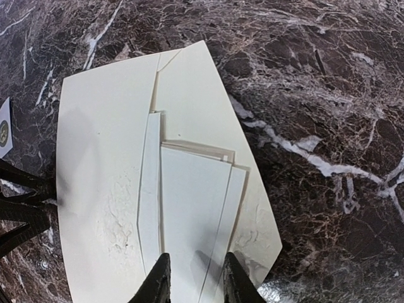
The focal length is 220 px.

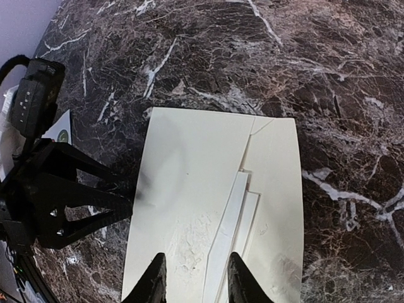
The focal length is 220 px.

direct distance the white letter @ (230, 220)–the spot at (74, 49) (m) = 0.355
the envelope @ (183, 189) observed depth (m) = 0.172
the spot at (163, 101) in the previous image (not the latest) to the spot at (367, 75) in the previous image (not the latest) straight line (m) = 0.128
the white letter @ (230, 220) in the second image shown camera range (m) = 0.152
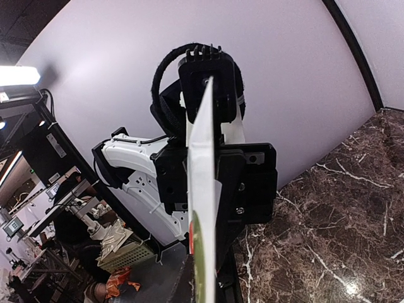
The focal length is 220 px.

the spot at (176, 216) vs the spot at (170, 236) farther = spot at (170, 236)
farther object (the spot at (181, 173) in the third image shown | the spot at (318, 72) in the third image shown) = spot at (318, 72) in the third image shown
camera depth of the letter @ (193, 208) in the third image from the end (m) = 0.117
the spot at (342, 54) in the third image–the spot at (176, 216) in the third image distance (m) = 0.736
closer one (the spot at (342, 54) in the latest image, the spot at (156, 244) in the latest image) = spot at (342, 54) in the latest image
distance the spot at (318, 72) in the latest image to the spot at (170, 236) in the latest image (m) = 0.783
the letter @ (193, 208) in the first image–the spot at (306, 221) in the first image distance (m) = 0.063
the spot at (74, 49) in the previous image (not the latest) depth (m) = 0.299
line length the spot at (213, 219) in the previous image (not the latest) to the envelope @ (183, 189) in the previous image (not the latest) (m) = 0.035
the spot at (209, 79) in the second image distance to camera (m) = 0.178
